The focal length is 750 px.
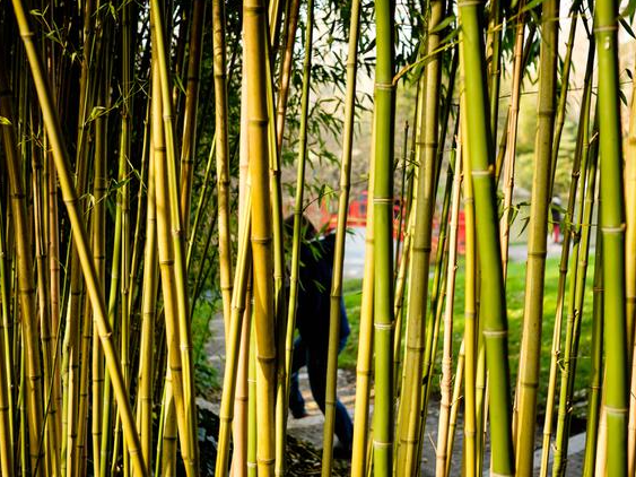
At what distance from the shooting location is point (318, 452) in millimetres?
3275

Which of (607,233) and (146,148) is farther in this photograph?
(146,148)

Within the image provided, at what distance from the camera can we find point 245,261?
0.87 m

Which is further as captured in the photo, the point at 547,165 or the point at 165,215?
the point at 165,215

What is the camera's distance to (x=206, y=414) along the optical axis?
2.79 m

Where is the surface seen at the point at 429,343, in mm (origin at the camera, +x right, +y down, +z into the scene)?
(176, 164, 1166)

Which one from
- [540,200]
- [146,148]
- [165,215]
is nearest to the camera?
[540,200]

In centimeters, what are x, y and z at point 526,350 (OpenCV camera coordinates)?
(21, 11, 73)

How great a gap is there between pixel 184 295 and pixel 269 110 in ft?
0.86

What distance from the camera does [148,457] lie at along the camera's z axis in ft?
3.90

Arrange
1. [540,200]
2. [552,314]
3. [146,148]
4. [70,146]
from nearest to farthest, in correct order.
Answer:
[540,200]
[146,148]
[70,146]
[552,314]

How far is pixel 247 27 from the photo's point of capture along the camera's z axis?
2.41 feet

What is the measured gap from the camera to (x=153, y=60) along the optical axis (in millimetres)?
932

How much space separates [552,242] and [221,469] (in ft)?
27.1

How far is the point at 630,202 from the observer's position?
0.66 metres

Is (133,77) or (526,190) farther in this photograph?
(526,190)

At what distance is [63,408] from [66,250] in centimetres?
40

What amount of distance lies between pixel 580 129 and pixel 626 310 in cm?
38

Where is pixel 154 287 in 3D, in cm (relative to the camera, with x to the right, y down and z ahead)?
(-23, 7, 107)

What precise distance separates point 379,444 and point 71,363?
0.69m

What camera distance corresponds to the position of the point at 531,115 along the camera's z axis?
8796 mm

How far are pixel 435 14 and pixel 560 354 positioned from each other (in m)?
0.64

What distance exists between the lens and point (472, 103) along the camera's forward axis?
0.63 metres
